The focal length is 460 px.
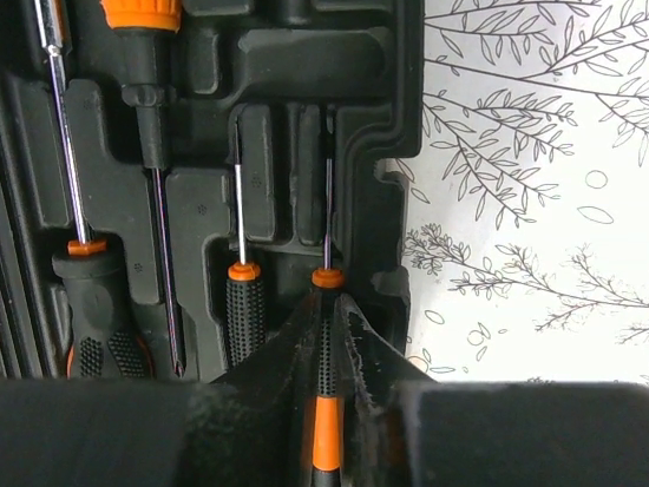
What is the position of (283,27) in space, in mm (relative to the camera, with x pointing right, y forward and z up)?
(-12, 135, 63)

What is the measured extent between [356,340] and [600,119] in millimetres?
101

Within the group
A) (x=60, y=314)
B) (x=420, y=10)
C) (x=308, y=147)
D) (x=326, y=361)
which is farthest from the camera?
(x=60, y=314)

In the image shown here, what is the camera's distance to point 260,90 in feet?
0.474

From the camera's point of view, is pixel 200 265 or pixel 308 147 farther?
pixel 200 265

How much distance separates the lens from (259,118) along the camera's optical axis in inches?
5.35

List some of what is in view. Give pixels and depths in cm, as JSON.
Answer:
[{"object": "small screwdriver", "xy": [326, 412], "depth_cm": 16.3}]

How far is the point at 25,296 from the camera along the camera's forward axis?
177mm

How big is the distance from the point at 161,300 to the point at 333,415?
0.244 ft

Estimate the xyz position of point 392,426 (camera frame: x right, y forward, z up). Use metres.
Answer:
(0.006, 0.043, -0.017)

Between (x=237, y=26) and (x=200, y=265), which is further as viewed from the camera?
(x=200, y=265)

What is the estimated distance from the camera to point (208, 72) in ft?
0.466

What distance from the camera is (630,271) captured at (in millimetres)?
147

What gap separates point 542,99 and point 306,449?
11.9cm

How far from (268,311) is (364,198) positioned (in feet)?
0.183

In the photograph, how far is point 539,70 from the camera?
0.136 m

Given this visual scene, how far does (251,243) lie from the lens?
0.155m

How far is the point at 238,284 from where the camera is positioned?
156 millimetres
